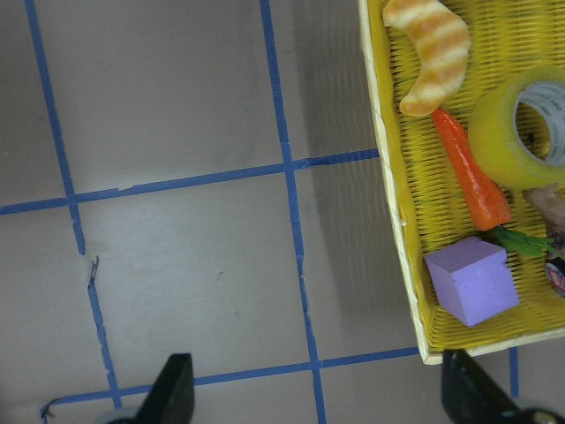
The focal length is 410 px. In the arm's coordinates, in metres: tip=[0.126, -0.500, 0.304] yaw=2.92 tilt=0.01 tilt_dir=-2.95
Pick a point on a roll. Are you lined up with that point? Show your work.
Roll: pixel (499, 150)
Going straight down, the gripper lands at: (294, 238)
Offset right in the image ≈ 0.187 m
Offset up in the image ≈ 0.088 m
Image right, in the arm's axes = (cos(yaw), sin(yaw)) = (cos(2.92), sin(2.92)) = (-0.976, 0.220)
Image up, in the arm's axes = (-sin(yaw), cos(yaw)) = (-0.220, -0.976)
Move = offset right × image right + offset up × image up = 0.187 × (-0.976, 0.220) + 0.088 × (-0.220, -0.976) = (-0.202, -0.045) m
New position = tip + move = (0.126, -0.500) + (-0.202, -0.045) = (-0.076, -0.545) m
Distance to move = √((-0.202)² + (-0.045)²) = 0.207 m
Lined up (within 0.02 m)? 0.207 ≥ 0.02, so no
